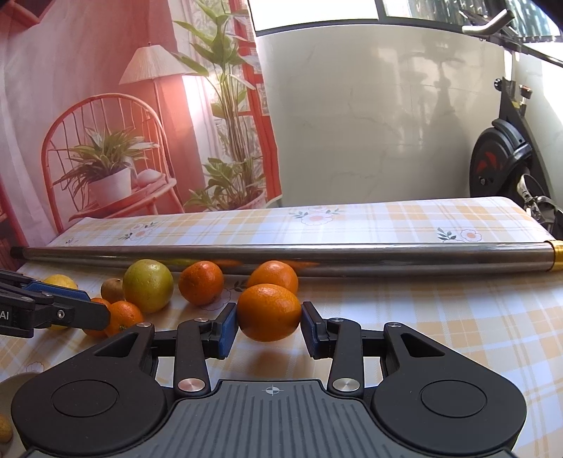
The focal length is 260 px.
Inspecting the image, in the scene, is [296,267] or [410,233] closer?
[296,267]

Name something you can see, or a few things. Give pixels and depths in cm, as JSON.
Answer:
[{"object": "mandarin", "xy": [269, 312], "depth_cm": 12.7}, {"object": "steel pole", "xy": [317, 255], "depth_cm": 20.7}, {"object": "tabletop", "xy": [457, 317], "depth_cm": 14.9}]

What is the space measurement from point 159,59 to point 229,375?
896 mm

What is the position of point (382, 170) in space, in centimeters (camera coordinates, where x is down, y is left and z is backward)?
(-37.4, -55.4, -117.0)

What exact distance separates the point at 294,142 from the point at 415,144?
599 millimetres

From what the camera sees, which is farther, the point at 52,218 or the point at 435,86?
the point at 435,86

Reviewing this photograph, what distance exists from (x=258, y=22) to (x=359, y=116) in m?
0.745

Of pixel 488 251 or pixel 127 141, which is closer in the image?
pixel 488 251

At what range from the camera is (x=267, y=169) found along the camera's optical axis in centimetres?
110.7

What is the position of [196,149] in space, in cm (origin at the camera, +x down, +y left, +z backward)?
(-34.0, 25.3, -85.3)

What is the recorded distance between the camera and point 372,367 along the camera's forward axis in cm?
12.9

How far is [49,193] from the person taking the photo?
53.0 cm

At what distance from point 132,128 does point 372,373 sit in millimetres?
833

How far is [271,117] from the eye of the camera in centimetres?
115.2

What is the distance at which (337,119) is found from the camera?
110.2 centimetres

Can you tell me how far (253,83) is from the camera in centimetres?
92.8

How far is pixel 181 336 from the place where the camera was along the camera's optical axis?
0.274 ft

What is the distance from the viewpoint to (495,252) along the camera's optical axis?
16.0cm
